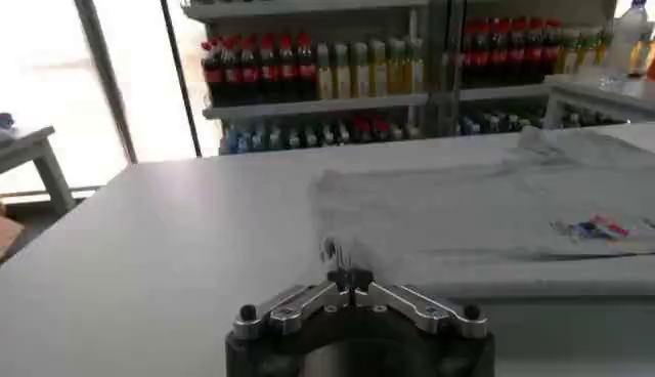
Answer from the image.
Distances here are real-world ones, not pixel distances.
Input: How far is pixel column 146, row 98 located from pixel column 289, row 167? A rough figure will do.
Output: Estimated: 174 centimetres.
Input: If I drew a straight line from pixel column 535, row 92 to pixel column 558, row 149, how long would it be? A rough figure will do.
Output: About 98 centimetres apart.
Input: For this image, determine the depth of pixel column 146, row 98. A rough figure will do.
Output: Looks like 191 centimetres.
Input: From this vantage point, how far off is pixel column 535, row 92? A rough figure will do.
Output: I'd say 135 centimetres.
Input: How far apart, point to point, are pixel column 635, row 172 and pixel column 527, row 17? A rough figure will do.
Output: About 132 centimetres.
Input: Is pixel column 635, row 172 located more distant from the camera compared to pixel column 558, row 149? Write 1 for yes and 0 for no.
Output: 0
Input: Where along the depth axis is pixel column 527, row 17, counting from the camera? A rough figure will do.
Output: I'd say 146 centimetres.
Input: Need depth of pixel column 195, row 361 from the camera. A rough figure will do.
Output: Looks like 24 centimetres.
